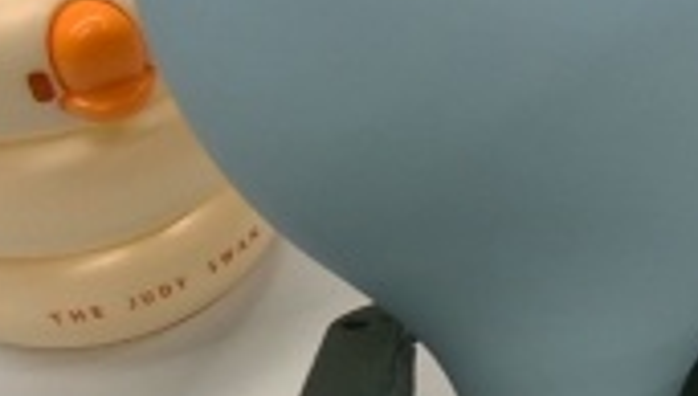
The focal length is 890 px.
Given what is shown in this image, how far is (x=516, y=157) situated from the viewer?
0.068 meters

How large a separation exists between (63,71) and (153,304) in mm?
68

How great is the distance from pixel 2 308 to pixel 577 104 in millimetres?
179

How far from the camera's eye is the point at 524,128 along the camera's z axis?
0.219 ft

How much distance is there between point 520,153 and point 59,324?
0.171m

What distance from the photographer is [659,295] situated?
0.237 ft

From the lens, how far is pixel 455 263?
7.4 cm

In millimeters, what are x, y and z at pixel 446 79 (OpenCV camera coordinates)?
(7, -9, 67)

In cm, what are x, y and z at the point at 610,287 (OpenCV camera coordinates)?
(2.2, 0.7, 7.1)

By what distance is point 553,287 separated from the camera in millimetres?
72

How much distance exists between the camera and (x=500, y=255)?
0.072m

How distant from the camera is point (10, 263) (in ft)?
0.679

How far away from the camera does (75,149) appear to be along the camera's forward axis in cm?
18.6

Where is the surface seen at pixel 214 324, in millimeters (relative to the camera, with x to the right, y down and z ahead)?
(-34, 34, 237)

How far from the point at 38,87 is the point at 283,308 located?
0.306 feet

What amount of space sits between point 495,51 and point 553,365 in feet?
0.090

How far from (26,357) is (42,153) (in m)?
0.072

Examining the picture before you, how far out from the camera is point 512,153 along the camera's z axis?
6.8 centimetres
